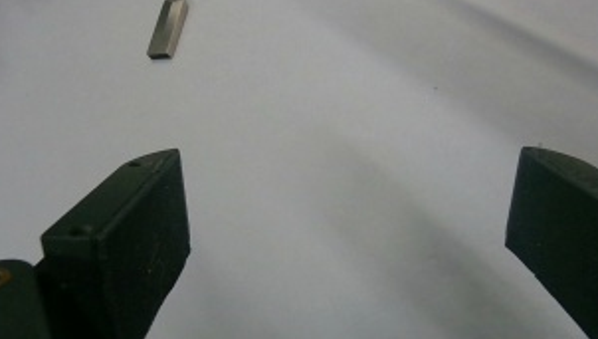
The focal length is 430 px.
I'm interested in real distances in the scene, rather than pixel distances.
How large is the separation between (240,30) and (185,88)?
0.125ft

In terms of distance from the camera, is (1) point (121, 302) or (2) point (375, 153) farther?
(2) point (375, 153)

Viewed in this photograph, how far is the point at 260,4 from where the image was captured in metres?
0.212

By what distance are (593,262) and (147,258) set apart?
8.1cm

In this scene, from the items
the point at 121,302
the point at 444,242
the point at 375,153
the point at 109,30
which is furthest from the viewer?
the point at 109,30

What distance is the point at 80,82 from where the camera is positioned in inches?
8.96

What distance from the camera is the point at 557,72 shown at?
15.2 centimetres

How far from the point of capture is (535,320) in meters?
0.119

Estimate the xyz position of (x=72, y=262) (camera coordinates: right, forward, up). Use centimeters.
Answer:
(-3.5, 6.7, -1.4)

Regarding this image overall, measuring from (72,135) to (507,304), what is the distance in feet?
0.657

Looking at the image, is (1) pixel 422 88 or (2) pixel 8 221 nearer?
(1) pixel 422 88

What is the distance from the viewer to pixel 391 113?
164 mm

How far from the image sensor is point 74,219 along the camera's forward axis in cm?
7.2

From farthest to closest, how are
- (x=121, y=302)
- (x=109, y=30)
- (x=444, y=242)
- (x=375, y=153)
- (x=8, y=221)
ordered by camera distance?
(x=109, y=30) → (x=8, y=221) → (x=375, y=153) → (x=444, y=242) → (x=121, y=302)

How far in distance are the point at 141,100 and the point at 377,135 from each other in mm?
116

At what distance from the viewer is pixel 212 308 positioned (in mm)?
151

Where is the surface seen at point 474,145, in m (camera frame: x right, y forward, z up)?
(0.062, 0.149, 0.008)

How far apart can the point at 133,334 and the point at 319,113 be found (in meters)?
0.117

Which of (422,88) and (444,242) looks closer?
(444,242)

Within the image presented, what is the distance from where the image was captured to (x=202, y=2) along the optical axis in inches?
8.89

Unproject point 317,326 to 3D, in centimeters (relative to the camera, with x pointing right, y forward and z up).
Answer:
(0.6, 13.7, -5.0)

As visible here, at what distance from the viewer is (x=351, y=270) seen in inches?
5.58

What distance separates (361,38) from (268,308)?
0.116 meters
